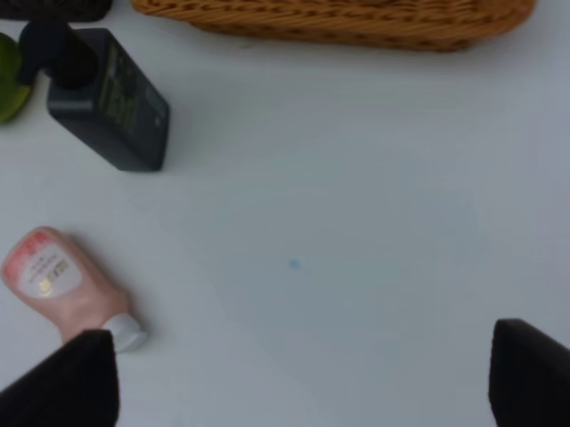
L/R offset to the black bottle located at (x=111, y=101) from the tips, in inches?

left: 4.6 inches

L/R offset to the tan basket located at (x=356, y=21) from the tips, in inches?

right: 1.8 inches

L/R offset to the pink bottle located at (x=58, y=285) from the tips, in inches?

left: 6.4 inches

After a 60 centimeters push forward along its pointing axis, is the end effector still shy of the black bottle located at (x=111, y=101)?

no

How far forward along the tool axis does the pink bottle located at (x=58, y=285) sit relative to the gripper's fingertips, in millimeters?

233 millimeters

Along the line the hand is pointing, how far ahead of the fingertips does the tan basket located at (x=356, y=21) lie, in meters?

0.299 meters

